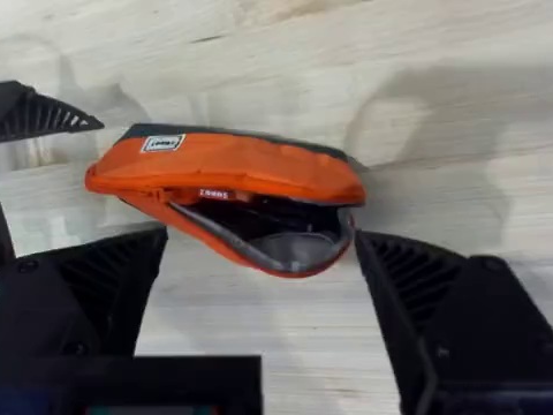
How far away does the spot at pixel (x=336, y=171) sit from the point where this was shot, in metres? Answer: 0.310 metres.
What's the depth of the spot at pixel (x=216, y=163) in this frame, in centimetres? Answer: 30.2 centimetres.
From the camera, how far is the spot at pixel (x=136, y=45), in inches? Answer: 15.4 inches.
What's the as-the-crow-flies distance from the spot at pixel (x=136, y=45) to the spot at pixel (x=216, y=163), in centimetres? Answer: 17.5 centimetres.
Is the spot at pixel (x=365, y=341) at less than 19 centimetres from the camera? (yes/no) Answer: No.
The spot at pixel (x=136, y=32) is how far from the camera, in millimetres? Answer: 389 millimetres.
